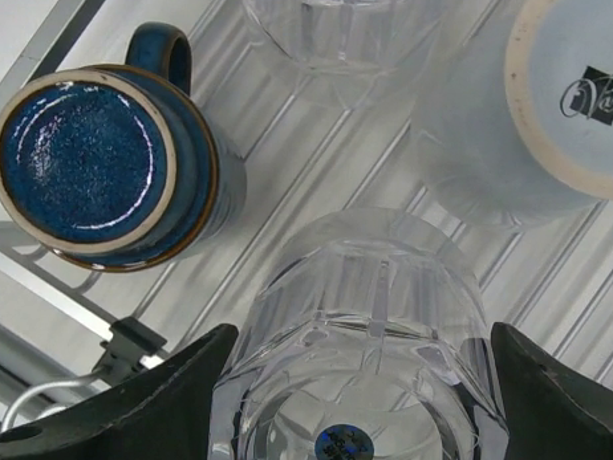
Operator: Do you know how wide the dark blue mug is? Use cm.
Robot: I'd say 6 centimeters.
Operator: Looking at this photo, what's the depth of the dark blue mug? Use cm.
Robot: The depth is 14 centimeters.
